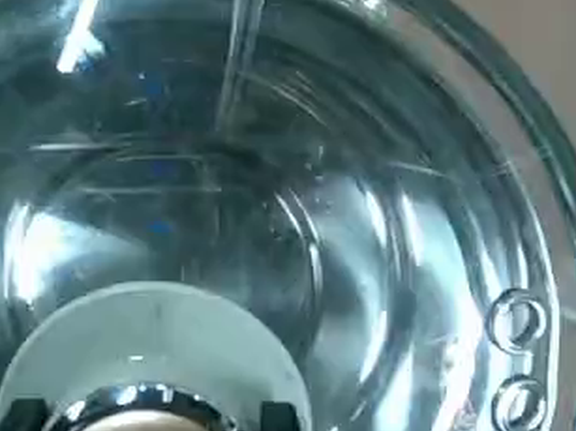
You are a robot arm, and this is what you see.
How far off is the spot at pixel (507,336) from whoever took this picture? (in mm) Number only. 210
How much distance separates the camera from the spot at pixel (533,175)? (in mm) Number only. 200
The spot at pixel (261,72) is how far from the camera? (in mm) Number only. 213
Which one is closer up, the spot at pixel (361,287) or the spot at pixel (89,388)? spot at pixel (89,388)
Tell me the distance from the camera to the spot at pixel (477,154). (in mm) Number only. 204
